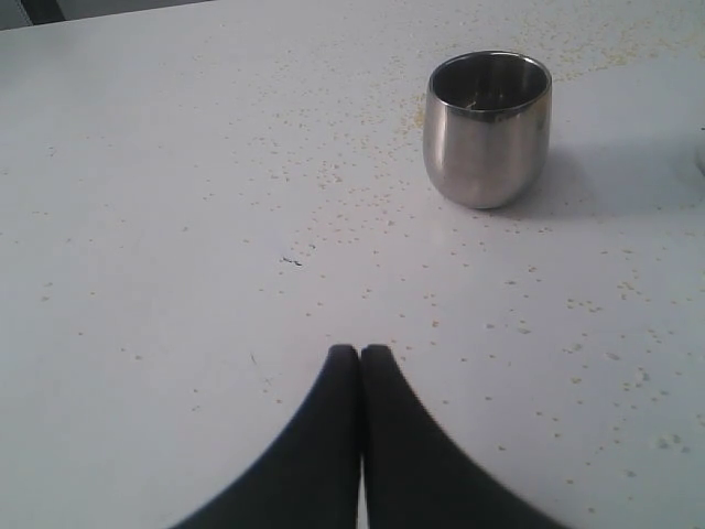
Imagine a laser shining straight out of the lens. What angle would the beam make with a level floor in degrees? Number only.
47

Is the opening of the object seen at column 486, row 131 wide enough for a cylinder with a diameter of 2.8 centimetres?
Yes

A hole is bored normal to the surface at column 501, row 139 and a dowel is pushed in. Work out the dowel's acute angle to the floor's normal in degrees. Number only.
80

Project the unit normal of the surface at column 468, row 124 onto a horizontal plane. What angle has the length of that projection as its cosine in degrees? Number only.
15

